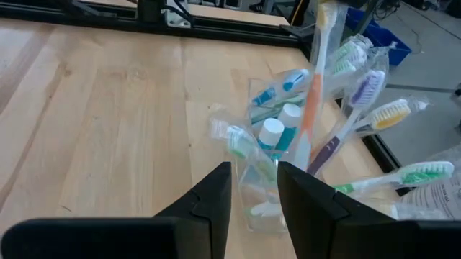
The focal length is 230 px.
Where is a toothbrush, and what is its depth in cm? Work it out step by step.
Location: (364, 97)
Edges: (325, 162), (378, 70)
Apparent size = √((378 − 325)² + (162 − 70)²) = 106 px
Physical size ≈ 9.0 cm
Depth = focal length × physical size / apparent size = 230 × 9.0 / 106 = 19.5 cm
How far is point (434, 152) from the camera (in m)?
1.803
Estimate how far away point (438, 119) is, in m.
2.125
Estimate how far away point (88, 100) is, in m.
0.340
